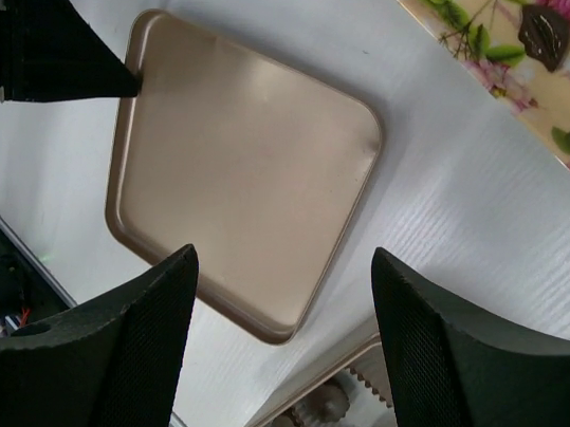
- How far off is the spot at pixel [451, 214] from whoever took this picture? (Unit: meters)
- 0.23 meters.
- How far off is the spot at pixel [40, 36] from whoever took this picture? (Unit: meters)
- 0.23 meters.
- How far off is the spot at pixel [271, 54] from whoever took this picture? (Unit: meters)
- 0.26 meters.
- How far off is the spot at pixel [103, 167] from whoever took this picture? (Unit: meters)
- 0.36 meters.
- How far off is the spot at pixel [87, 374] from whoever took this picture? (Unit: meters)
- 0.07 meters.
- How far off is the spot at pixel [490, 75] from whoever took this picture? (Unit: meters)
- 0.19 meters.
